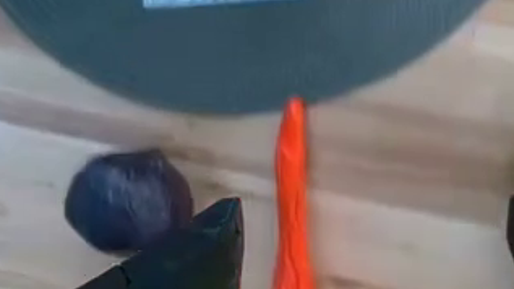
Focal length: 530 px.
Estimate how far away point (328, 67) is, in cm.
29.0
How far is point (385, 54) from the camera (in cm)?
28.6
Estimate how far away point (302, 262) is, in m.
0.272
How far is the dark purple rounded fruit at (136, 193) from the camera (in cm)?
25.4
